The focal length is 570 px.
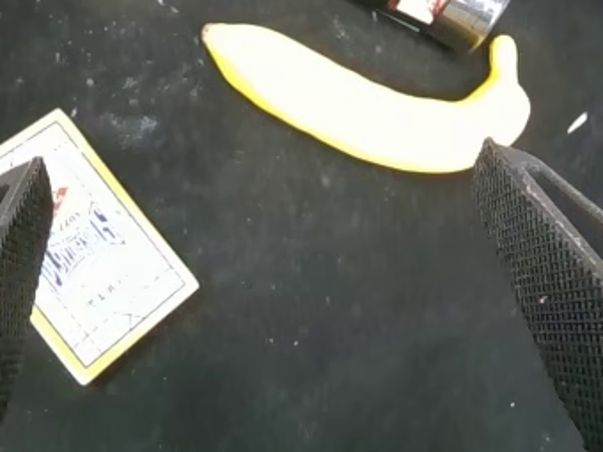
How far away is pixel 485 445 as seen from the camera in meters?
0.298

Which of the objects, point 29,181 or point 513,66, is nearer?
point 29,181

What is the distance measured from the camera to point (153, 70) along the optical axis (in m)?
0.262

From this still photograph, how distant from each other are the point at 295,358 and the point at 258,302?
0.100ft

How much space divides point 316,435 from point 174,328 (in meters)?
0.079

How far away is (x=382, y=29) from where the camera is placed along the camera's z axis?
0.323 metres

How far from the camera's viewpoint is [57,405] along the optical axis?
0.723 feet

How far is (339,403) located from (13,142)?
0.182 m

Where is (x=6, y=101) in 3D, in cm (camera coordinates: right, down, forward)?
(-12.8, -5.4, 23.0)

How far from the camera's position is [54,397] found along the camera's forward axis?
220 mm

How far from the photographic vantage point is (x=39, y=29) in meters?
0.242

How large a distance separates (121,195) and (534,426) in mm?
235

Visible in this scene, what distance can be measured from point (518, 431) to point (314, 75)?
202mm

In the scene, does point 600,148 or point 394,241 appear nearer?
point 394,241

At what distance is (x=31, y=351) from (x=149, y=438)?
6.0 centimetres

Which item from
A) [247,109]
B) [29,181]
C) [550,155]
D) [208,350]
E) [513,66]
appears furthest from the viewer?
[550,155]

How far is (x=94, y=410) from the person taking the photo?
0.740 ft

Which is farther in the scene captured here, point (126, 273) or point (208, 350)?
point (208, 350)

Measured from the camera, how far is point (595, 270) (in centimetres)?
9.0

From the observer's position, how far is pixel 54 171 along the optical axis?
0.720 feet

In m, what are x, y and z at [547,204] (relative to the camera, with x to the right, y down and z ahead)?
(0.040, -0.004, 0.102)

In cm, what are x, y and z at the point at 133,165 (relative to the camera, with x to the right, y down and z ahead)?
(-7.6, -2.7, 25.0)

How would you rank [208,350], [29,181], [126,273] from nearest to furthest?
1. [29,181]
2. [126,273]
3. [208,350]
